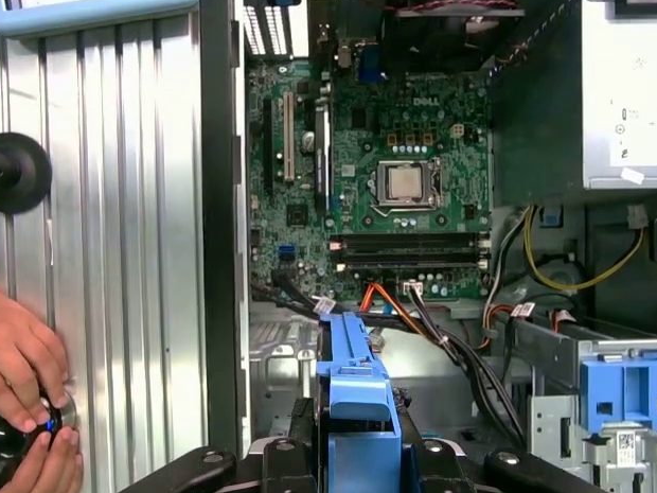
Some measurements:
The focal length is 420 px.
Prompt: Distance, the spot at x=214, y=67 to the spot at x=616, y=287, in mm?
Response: About 399 millimetres

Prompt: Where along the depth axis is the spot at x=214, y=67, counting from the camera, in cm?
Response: About 27 centimetres

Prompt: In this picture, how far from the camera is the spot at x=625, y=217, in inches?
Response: About 15 inches

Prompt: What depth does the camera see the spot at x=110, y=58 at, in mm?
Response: About 434 millimetres

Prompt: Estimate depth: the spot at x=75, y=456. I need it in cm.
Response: About 43 centimetres

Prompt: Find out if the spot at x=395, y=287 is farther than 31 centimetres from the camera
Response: Yes

